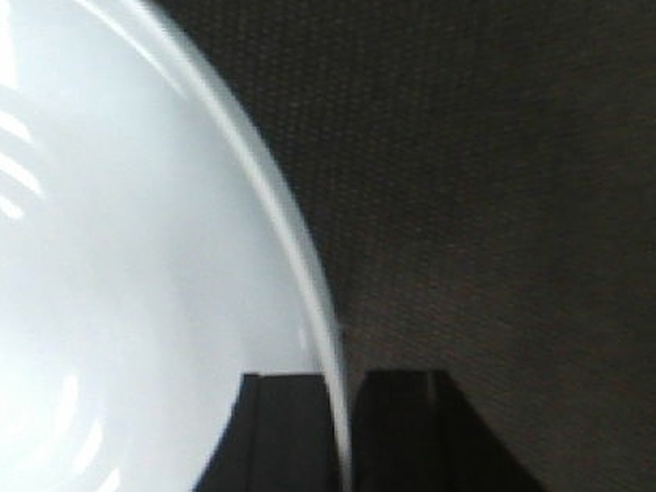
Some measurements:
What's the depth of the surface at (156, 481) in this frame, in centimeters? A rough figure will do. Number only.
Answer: 14
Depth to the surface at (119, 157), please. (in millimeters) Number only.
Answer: 131
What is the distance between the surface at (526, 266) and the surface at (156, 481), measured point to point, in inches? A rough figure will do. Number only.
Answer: 3
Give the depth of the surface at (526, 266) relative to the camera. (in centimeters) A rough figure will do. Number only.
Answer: 16
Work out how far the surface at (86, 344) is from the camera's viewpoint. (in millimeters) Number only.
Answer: 140
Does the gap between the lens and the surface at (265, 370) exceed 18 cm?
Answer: Nope
